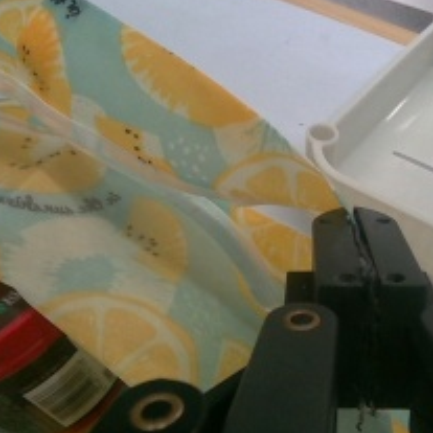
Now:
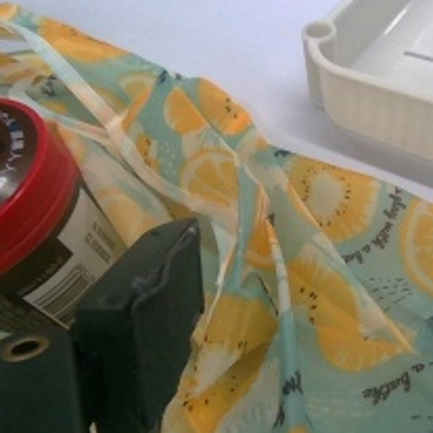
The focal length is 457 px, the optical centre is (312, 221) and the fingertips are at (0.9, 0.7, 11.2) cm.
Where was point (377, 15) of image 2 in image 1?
[374, 115]
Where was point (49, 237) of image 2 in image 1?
[55, 342]
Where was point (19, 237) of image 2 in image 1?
[33, 342]
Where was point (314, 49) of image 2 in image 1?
[318, 152]
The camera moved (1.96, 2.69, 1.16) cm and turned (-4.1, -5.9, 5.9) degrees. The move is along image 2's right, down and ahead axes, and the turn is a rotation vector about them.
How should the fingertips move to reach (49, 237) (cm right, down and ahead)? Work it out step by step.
In image 1: (55, 342)
Lens distortion: small
Corrected for the turn = (55, 342) rotated by (4.1, 5.9, -5.9) degrees = (128, 324)
Parallax in y = 324 − 237 = 87 px
Pixels from centre = 324 − 221 = 103 px
Depth = (focal length × move down − pixels from centre × move ahead) ÷ parallax = (457 × 2.69 − 103 × 1.16) ÷ 87 = (1229.33 − 119.48) ÷ 87 = 1109.85 ÷ 87 = 12.8 cm
Right of the camera = (x − centre x) × depth ÷ focal length = (49 − 312) × 12.8 ÷ 457 = -7.4 cm
Down from the camera = (y − centre y) × depth ÷ focal length = (237 − 221) × 12.8 ÷ 457 = 0.4 cm
Offset = (right, down, depth) − fingertips = (-7.4, 0.4, 12.8) − (0.9, 0.7, 11.2) = (-8.3, -0.3, 1.6) cm
Between the fingers? no
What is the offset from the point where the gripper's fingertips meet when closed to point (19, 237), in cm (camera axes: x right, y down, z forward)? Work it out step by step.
In image 1: (33, 342)
Lens distortion: small
Corrected for the turn = (33, 342) rotated by (4.1, 5.9, -5.9) degrees = (109, 326)
Parallax in x = 109 − 19 = 90 px
Pixels from centre = 109 − 312 = -203 px
Depth = (focal length × move right − pixels from centre × move ahead) ÷ parallax = (457 × 1.96 − (-203) × 1.16) ÷ 90 = (895.72 − (-235.48)) ÷ 90 = 1131.2 ÷ 90 = 12.6 cm
Right of the camera = (x − centre x) × depth ÷ focal length = (19 − 312) × 12.6 ÷ 457 = -8.1 cm
Down from the camera = (y − centre y) × depth ÷ focal length = (237 − 221) × 12.6 ÷ 457 = 0.4 cm
Offset = (right, down, depth) − fingertips = (-8.1, 0.4, 12.6) − (0.9, 0.7, 11.2) = (-9.0, -0.3, 1.4) cm
Between the fingers? no
